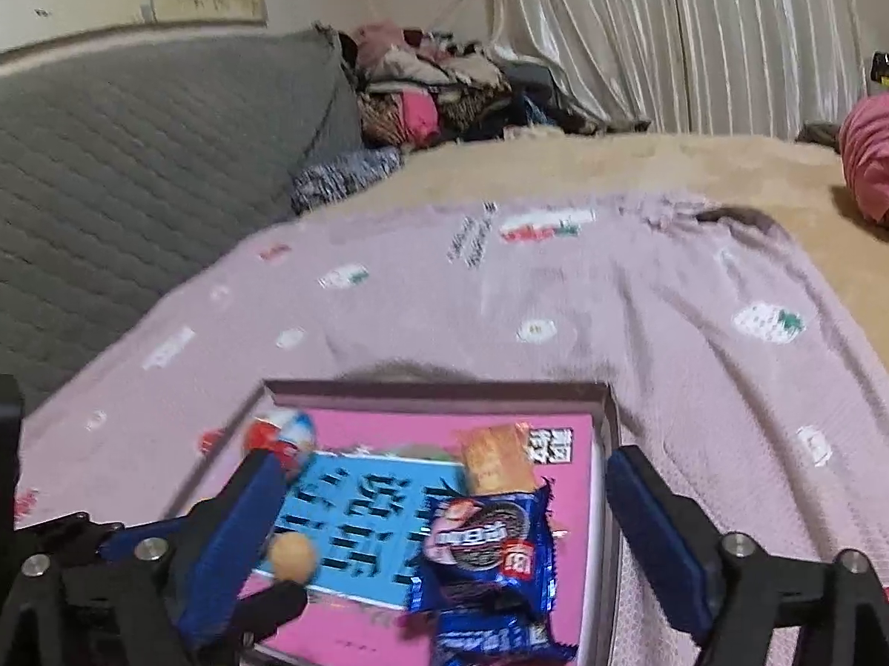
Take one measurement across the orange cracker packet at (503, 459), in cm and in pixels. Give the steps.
Real size: about 4.1 cm
Edge pixels: (463, 465), (528, 456)
Apparent size = sqrt((528 - 463)^2 + (465 - 456)^2) = 66 px
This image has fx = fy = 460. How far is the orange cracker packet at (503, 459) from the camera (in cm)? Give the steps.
Distance = focal length * real size / apparent size = 460 * 4.1 / 66 = 28.6 cm
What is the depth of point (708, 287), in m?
0.420
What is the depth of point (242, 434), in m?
0.360
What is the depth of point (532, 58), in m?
2.061
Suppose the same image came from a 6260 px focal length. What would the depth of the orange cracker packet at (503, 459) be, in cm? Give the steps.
Distance = focal length * real size / apparent size = 6260 * 4.1 / 66 = 388.9 cm
